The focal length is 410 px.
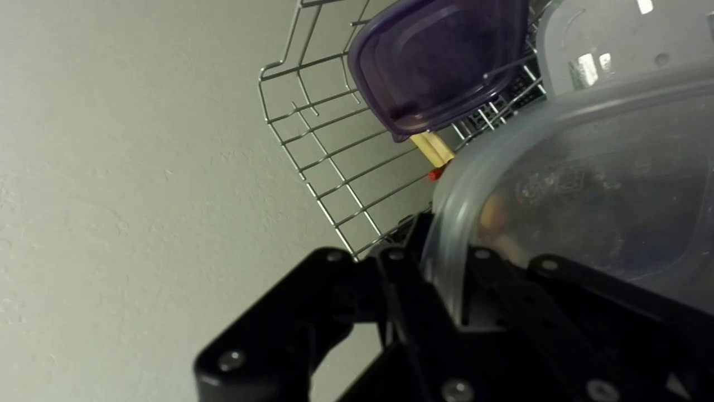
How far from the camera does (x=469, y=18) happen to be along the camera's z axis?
1.088ft

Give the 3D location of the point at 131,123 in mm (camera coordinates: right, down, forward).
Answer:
(-319, -110, 574)

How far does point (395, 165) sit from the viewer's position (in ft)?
1.80

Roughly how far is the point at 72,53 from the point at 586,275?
70.2cm

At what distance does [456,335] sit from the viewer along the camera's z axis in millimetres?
86

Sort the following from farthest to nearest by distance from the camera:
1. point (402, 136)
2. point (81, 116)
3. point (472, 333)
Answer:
1. point (81, 116)
2. point (402, 136)
3. point (472, 333)

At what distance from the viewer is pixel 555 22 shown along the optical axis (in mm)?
268

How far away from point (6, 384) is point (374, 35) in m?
0.52

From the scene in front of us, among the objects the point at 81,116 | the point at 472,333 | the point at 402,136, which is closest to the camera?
the point at 472,333

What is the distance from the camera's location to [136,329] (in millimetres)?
493

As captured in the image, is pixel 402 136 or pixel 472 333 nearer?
pixel 472 333

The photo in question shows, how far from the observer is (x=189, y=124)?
60.4cm

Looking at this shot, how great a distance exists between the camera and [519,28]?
35.2 cm

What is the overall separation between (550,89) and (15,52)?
2.185ft

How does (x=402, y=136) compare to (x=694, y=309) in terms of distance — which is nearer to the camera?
(x=694, y=309)

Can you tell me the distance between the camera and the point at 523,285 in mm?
105

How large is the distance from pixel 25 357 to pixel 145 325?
118 mm

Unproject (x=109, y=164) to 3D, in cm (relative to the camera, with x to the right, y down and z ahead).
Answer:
(-33.2, -4.9, 54.3)

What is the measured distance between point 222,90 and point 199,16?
0.489ft

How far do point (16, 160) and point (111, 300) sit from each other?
21.2cm

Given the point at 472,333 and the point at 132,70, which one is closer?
the point at 472,333

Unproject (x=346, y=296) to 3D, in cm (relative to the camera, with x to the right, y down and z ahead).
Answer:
(-0.4, 2.6, 11.2)

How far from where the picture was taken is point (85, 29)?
0.60 metres
